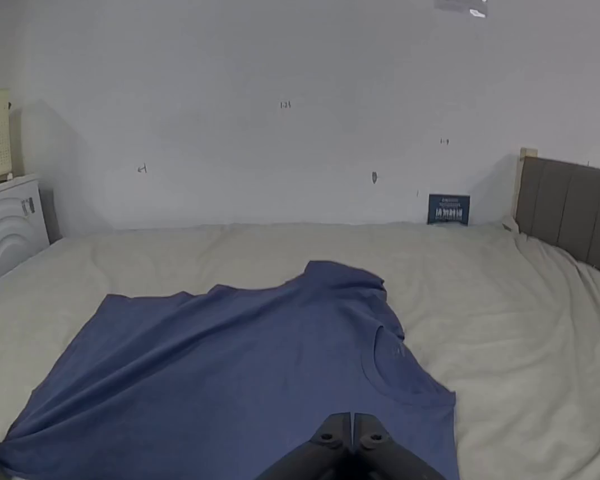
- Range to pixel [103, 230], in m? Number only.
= 1.40
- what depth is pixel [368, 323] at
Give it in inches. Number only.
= 20
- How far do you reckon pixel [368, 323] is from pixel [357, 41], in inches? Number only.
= 41
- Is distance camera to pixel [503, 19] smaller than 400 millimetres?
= No
